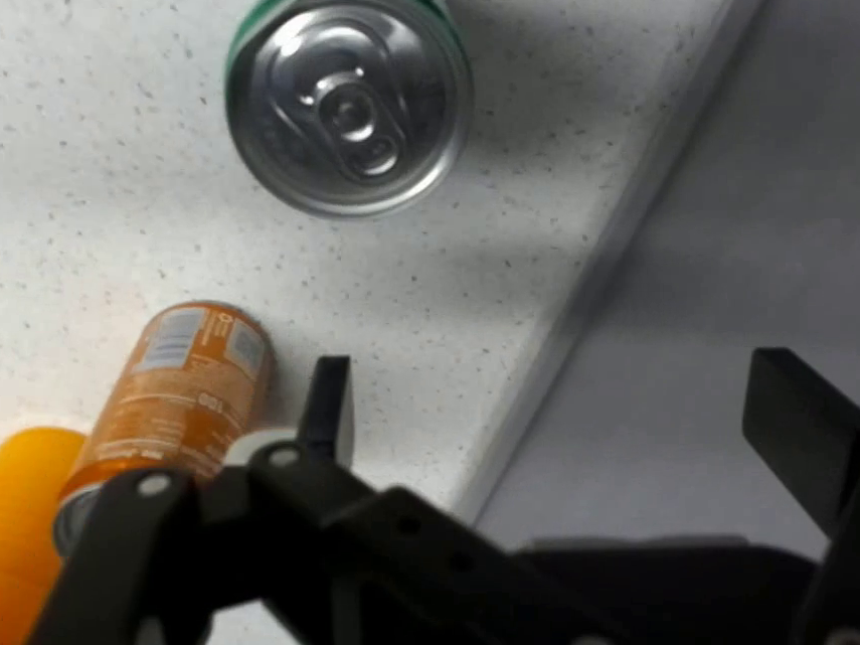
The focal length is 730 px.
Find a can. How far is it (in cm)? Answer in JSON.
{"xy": [349, 71], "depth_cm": 15.4}
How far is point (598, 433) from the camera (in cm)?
35.2
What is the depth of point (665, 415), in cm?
34.7
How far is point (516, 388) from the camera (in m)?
0.34
